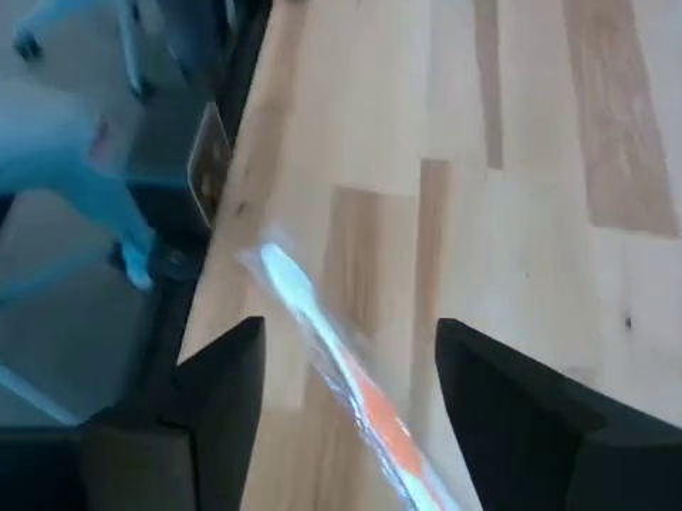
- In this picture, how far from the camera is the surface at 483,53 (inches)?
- 11.3 in
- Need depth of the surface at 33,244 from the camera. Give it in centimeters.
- 98.8 cm
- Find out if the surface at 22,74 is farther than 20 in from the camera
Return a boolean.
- true
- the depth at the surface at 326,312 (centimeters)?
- 20.5 cm
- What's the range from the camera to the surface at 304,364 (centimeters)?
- 19.6 cm
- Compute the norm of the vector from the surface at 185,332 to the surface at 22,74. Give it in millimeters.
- 1510 mm
